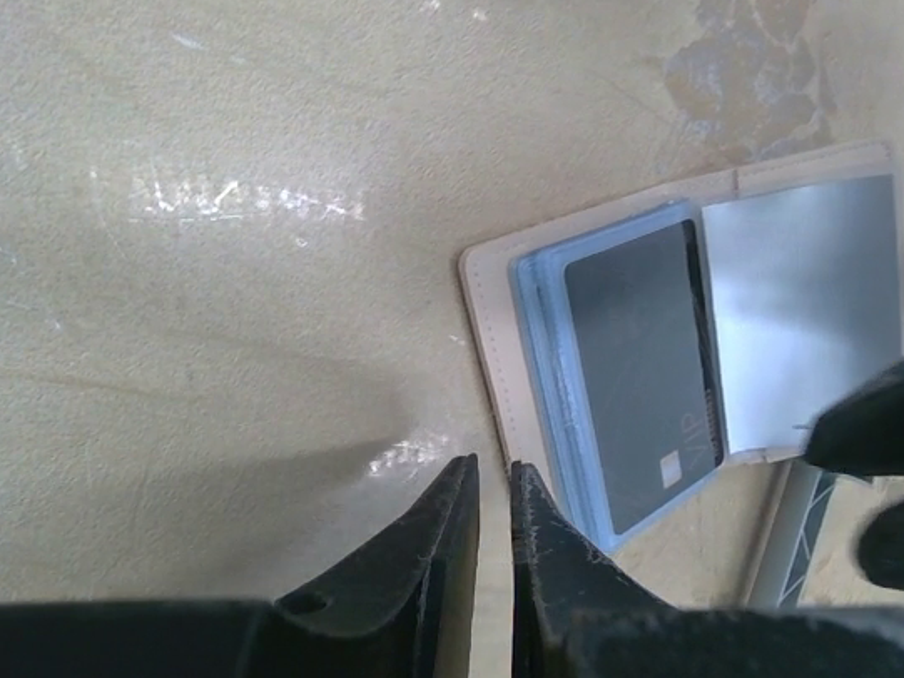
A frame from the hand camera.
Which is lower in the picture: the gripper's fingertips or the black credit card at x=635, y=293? The gripper's fingertips
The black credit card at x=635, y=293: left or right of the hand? Right
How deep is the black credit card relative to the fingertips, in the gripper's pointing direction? Around 0.059 m
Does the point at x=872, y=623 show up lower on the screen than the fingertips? Yes
